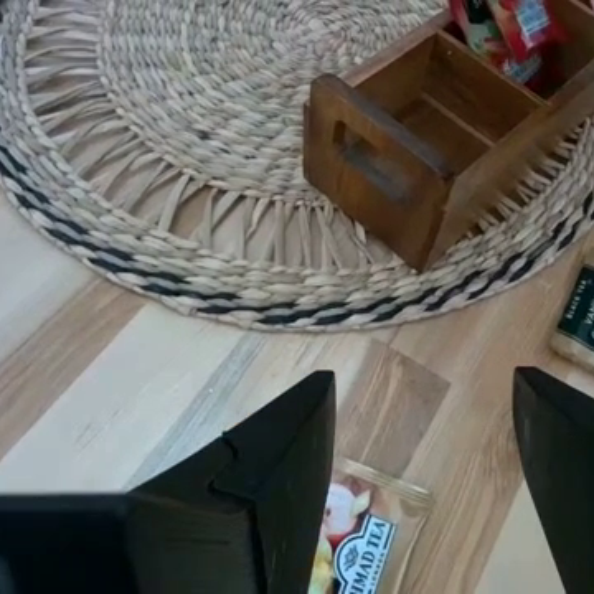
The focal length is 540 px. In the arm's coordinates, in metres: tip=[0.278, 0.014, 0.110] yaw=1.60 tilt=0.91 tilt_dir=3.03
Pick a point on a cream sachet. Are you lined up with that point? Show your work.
Cream sachet: pixel (352, 532)
Spot straight below the gripper: (357, 502)
Offset right in the image ≈ -0.002 m
Offset up in the image ≈ -0.011 m
Image right, in the arm's axes = (cos(yaw), sin(yaw)) = (cos(1.60), sin(1.60)) = (-0.029, 1.000)
Image up, in the arm's axes = (-sin(yaw), cos(yaw)) = (-1.000, -0.029)
Move = offset right × image right + offset up × image up = -0.002 × (-0.029, 1.000) + (-0.011) × (-1.000, -0.029) = (0.011, -0.002) m
Target = tip + move = (0.278, 0.014) + (0.011, -0.002) = (0.289, 0.012) m
Length of the move = √(0.011² + (-0.002)²) = 0.011 m
Lined up (within 0.02 m)? 0.011 < 0.02, so yes
